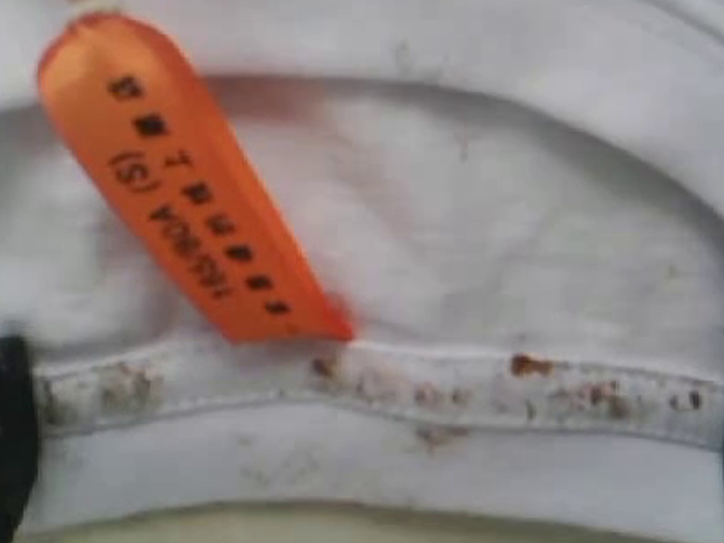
For alignment with the orange tag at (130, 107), is a left correction of the hand required? -> Yep.
To point directly at the orange tag, which way does the arm need to shift in the wrist camera view, upward or downward? -> It's up.
